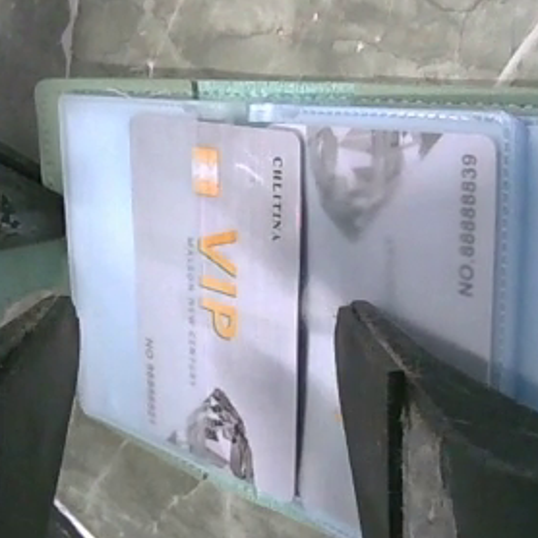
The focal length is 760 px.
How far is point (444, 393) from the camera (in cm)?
9.4
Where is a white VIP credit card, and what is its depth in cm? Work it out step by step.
Pixel: (215, 188)
Edge pixels: (215, 124), (215, 467)
Span in pixels = 467 - 124 = 343 px
Physical span: about 8.5 cm
Depth = focal length * physical span / span in pixels = 760 * 8.5 / 343 = 18.8 cm
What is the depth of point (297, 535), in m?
0.19
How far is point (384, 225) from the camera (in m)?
0.14
